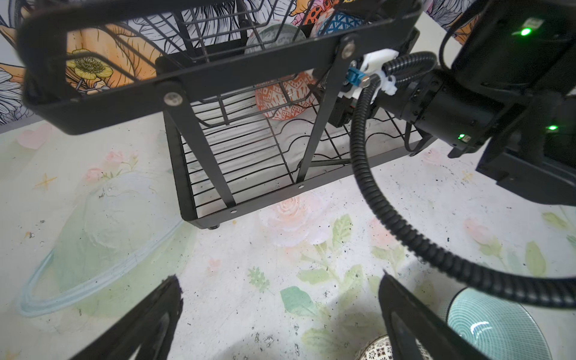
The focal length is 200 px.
### Does reaching the dish rack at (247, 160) mean moving the hand left or right?
Left

### How far must the end effector move forward until its tips are level with the dish rack, in cm?
26 cm

